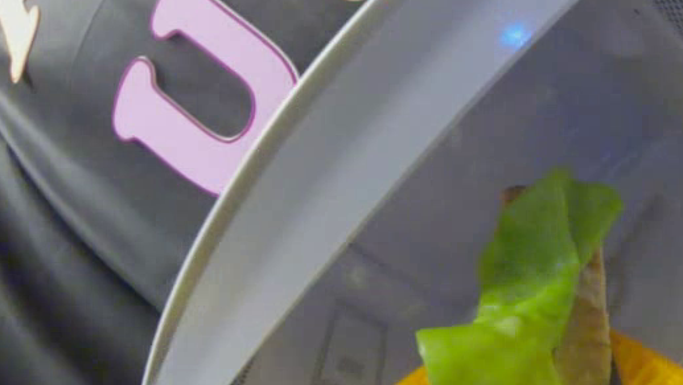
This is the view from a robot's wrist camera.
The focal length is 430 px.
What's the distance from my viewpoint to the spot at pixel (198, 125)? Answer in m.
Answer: I'd estimate 0.552 m.
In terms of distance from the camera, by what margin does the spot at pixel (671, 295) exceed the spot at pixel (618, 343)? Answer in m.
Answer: Roughly 0.059 m farther from the camera.
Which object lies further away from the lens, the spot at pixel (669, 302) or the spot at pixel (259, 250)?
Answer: The spot at pixel (669, 302) is further away.
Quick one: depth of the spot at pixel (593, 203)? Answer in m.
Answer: Somewhere near 0.104 m.
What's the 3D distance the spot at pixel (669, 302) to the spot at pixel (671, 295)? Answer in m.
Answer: 0.004 m or so.
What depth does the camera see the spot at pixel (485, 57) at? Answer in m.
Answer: 0.076 m.
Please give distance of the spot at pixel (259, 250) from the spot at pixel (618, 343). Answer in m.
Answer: Roughly 0.107 m in a straight line.
